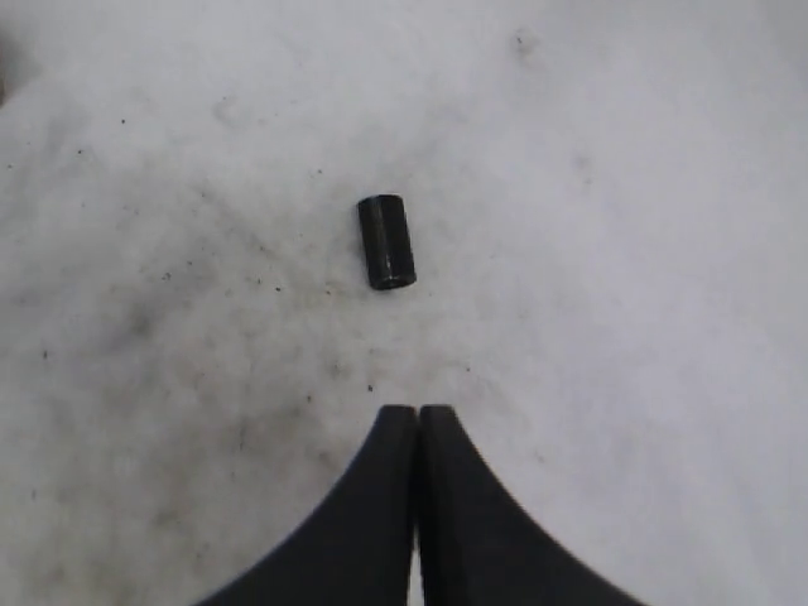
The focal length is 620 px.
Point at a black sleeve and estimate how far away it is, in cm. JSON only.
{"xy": [386, 240], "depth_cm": 22.2}
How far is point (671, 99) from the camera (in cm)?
32.9
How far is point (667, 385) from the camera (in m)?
0.275
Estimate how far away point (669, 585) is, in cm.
24.9
